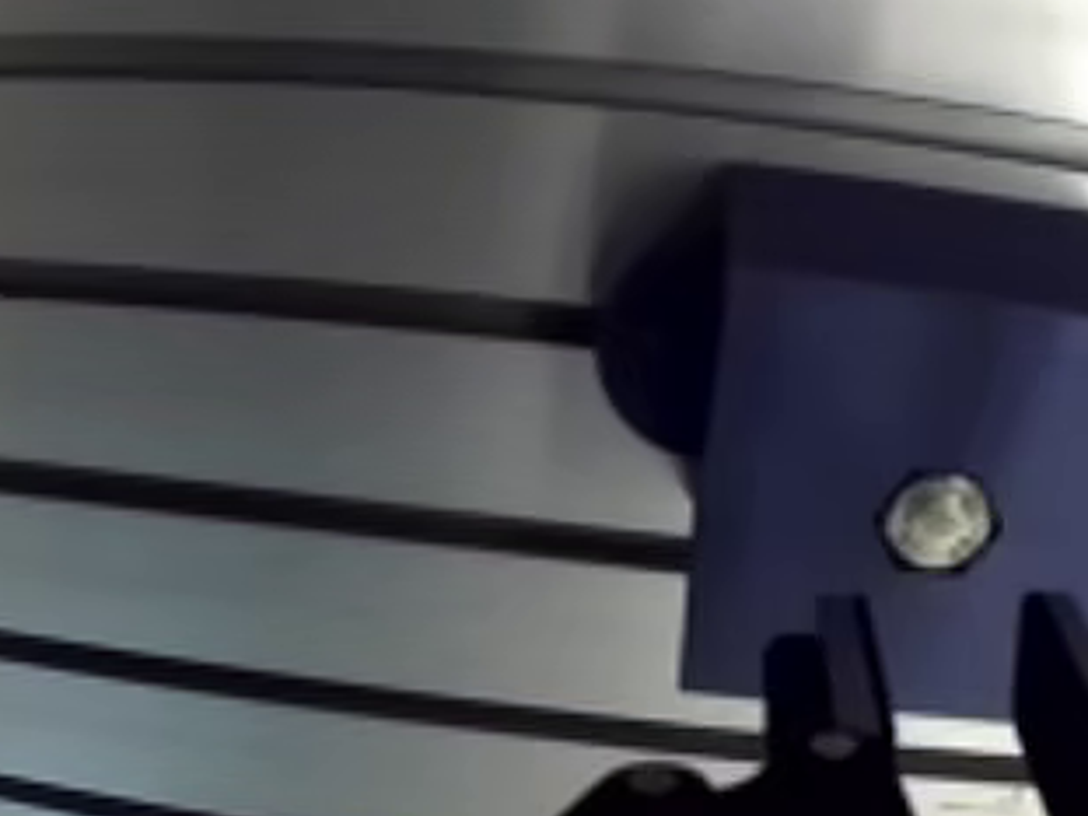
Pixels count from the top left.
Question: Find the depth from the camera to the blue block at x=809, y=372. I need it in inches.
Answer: 7.8 in

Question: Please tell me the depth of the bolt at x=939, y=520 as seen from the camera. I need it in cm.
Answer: 20.8 cm

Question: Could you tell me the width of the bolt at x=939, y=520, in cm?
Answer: 1.7 cm

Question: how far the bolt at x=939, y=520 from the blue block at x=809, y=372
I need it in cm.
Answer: 3.2 cm

